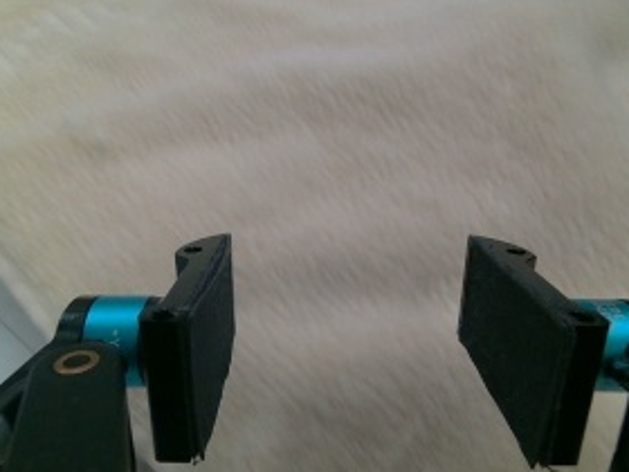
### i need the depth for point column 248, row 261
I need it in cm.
Close to 16.9 cm.

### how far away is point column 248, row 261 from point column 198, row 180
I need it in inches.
Best guess: 1.7 in.

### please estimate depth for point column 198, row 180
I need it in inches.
7.5 in or so.

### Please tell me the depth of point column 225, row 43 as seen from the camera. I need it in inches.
Its depth is about 9.7 in.

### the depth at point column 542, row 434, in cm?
Roughly 7.3 cm.

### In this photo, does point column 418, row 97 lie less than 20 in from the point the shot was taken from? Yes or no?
yes

